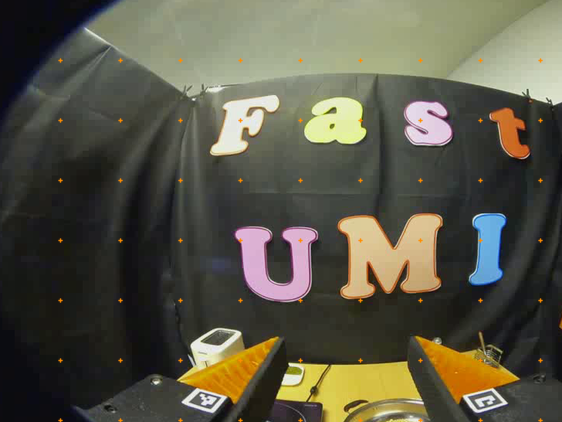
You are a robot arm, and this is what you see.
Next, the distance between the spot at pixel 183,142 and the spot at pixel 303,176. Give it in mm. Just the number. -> 592
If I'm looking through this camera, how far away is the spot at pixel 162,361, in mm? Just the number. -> 763
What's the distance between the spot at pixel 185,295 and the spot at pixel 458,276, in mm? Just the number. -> 1022
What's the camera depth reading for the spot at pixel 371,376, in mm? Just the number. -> 604
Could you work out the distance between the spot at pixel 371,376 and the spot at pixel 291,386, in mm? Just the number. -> 274
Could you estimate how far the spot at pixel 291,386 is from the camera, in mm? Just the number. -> 597
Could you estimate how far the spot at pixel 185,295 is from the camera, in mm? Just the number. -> 889
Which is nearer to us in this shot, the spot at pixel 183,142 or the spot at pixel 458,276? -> spot at pixel 458,276
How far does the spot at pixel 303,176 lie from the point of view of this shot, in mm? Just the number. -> 823
